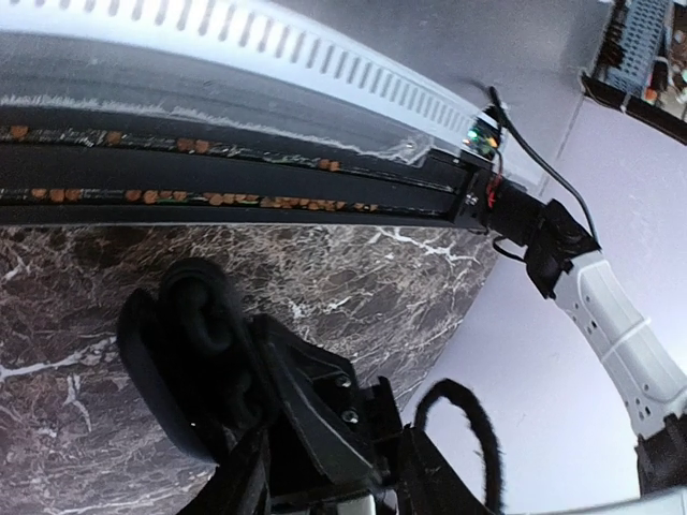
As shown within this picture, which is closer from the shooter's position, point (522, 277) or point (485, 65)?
point (485, 65)

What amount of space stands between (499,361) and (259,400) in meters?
0.642

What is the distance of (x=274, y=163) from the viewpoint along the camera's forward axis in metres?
0.216

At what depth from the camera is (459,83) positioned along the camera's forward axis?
27.3 centimetres

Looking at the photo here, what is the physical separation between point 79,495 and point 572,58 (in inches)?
31.32

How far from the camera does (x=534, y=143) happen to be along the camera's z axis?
0.440 m

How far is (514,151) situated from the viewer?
41.3 centimetres

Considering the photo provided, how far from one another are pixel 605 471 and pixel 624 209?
48.5cm

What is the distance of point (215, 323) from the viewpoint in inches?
4.24

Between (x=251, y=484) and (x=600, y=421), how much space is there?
700mm

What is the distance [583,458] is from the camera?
0.517 m

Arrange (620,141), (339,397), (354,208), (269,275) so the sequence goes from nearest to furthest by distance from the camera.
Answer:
1. (339,397)
2. (269,275)
3. (354,208)
4. (620,141)

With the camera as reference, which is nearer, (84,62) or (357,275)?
(84,62)

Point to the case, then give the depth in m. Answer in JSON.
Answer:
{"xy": [247, 161], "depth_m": 0.202}

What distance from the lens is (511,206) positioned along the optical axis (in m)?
0.400

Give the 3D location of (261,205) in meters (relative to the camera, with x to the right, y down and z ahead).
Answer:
(-0.046, -0.034, 0.230)

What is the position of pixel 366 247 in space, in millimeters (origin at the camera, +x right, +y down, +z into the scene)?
(29, -10, 322)

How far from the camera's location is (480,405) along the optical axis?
67.3cm
